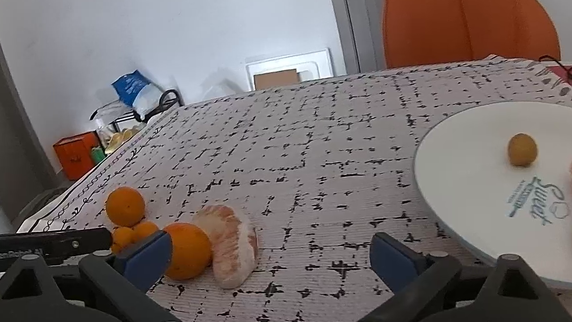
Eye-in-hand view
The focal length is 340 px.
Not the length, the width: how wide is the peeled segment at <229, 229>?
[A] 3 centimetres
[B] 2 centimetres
[A] 3 centimetres
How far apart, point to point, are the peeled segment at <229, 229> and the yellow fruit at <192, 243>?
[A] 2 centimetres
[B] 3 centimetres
[B] 3 centimetres
